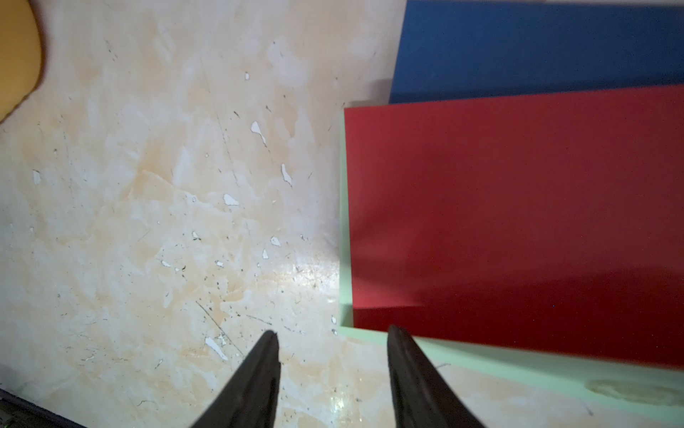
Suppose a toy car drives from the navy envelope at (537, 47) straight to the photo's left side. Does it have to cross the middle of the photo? Yes.
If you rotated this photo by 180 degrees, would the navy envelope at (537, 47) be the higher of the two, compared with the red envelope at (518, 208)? No.
